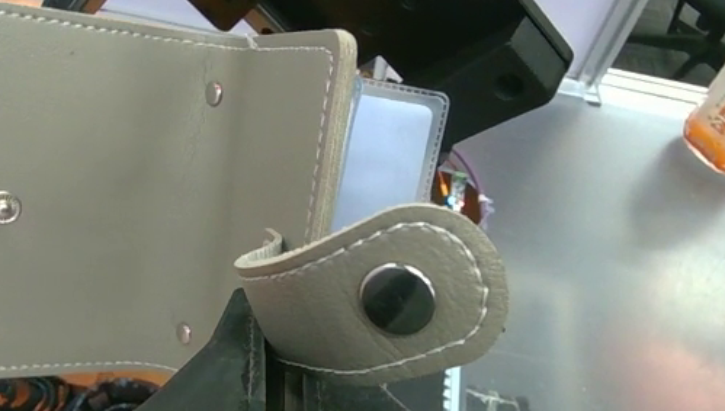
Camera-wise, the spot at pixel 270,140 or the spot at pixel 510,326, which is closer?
The spot at pixel 270,140.
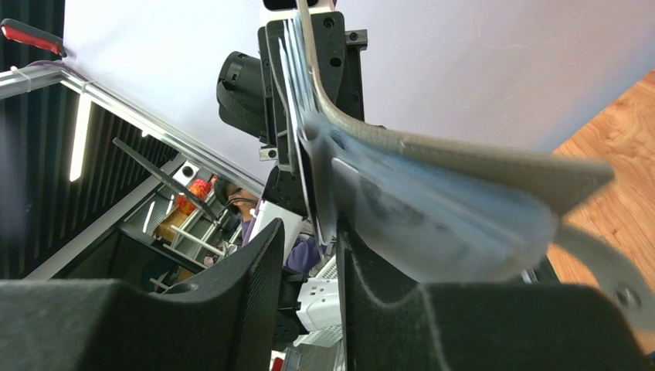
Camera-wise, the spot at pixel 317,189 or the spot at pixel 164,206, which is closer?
The spot at pixel 317,189.
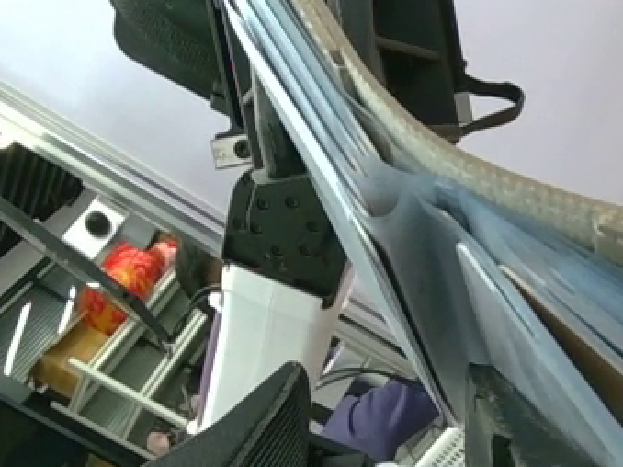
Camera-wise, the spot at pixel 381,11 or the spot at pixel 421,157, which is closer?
The spot at pixel 421,157.
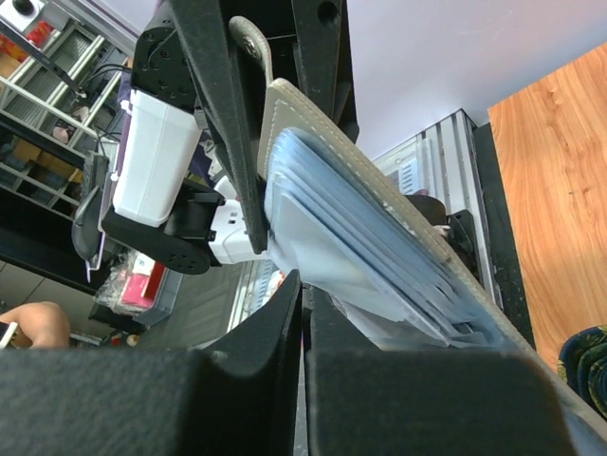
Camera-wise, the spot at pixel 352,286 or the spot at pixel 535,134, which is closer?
The spot at pixel 352,286.
